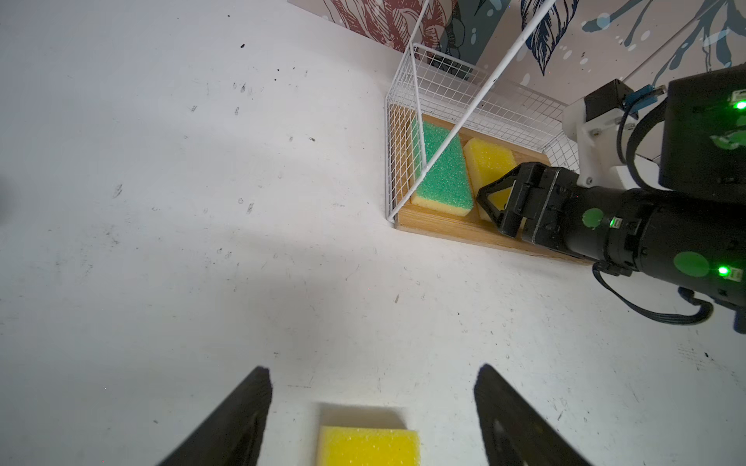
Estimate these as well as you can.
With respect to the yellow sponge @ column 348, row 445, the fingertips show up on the right side of the frame.
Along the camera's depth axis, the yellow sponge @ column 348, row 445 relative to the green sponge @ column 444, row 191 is closer.
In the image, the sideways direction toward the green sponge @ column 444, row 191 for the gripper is right.
